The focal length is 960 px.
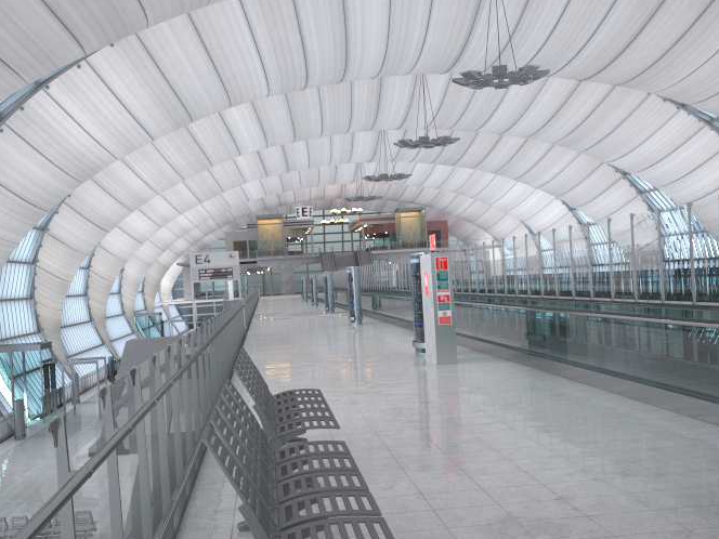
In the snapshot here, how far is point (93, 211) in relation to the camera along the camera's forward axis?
61.4 m

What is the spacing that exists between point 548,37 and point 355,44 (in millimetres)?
9119

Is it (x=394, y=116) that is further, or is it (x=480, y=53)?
(x=394, y=116)

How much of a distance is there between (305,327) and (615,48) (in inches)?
936

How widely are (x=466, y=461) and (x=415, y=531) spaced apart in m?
2.03

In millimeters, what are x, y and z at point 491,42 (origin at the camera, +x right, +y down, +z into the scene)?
(6228, -10733, 45494)

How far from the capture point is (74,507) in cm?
344

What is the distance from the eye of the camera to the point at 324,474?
4982 millimetres

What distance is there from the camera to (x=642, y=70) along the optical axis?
157ft

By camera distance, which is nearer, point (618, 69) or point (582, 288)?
point (582, 288)

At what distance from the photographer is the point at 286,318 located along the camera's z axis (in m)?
39.8

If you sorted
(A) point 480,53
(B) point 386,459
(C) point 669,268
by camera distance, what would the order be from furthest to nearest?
(A) point 480,53 > (C) point 669,268 > (B) point 386,459

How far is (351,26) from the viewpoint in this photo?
140 feet

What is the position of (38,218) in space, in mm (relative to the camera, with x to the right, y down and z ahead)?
(-15510, -2482, 46447)

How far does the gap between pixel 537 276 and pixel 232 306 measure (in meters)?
6.47

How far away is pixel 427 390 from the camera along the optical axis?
12256 mm

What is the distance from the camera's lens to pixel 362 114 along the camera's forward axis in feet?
208

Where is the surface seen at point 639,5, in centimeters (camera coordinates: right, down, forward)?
(1250, -1177, 4291)

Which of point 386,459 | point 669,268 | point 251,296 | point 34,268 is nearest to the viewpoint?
point 386,459

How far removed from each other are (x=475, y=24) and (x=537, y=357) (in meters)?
32.5

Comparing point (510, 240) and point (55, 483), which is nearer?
point (55, 483)

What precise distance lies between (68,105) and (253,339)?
65.2ft

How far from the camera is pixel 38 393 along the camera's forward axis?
161ft
